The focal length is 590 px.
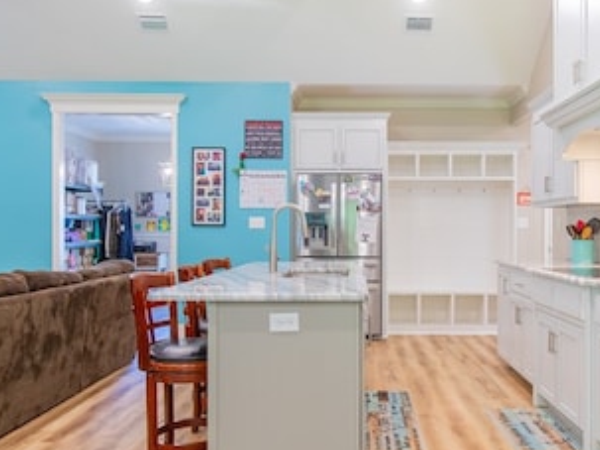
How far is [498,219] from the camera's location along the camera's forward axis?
20.5 ft

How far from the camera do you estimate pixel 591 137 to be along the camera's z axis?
356 centimetres

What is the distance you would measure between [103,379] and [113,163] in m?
6.57

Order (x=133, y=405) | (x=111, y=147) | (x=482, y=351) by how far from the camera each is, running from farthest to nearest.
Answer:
(x=111, y=147) → (x=482, y=351) → (x=133, y=405)

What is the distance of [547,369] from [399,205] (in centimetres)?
319

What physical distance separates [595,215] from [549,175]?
1.52 ft

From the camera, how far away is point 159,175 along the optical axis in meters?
10.4

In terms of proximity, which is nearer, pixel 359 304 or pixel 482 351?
pixel 359 304

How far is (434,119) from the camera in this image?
650 centimetres

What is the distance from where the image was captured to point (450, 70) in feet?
19.2

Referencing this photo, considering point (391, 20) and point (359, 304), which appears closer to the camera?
point (359, 304)

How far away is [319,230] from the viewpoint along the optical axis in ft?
19.1

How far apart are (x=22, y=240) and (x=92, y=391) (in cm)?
277

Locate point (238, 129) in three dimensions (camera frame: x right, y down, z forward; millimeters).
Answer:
(-608, -986, 6124)

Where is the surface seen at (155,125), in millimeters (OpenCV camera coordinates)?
(-2182, -1532, 9264)

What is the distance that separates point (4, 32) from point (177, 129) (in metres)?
1.85

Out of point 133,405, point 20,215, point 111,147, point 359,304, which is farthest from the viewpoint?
point 111,147

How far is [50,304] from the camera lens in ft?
12.0

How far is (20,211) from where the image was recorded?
6403 millimetres

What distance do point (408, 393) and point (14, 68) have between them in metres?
5.12

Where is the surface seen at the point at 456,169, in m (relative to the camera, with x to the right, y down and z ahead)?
(1.74, -0.61, 6.30)

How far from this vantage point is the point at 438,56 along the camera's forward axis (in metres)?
5.76
